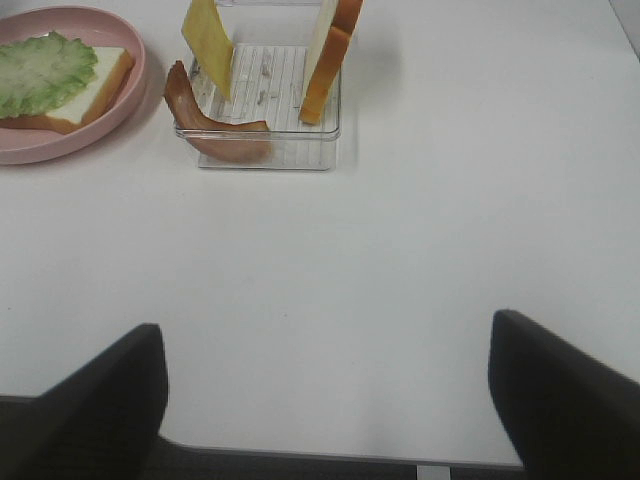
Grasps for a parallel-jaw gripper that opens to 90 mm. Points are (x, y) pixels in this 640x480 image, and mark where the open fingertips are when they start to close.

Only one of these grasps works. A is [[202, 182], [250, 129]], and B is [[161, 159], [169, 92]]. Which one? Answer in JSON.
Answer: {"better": "A", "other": "off_balance"}

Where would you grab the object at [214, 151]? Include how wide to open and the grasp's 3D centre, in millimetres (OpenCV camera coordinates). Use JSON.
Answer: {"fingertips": [[224, 172], [229, 117]], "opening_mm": 62, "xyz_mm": [-77, -65, 416]}

